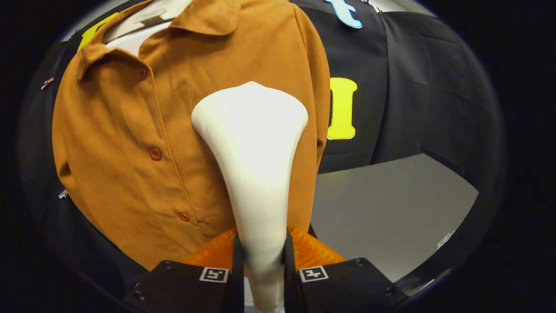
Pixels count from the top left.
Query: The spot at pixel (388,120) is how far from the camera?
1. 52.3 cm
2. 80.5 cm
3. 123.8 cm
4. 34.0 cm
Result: 2.
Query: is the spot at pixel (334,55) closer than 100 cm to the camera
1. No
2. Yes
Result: 2.
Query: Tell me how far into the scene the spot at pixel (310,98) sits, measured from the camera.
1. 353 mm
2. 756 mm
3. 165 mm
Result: 3.
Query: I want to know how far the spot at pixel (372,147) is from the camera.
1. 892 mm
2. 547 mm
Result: 1.
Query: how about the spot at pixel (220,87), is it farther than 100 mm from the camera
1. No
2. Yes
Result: 2.
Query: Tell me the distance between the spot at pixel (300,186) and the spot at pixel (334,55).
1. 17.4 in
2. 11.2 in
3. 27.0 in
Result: 3.
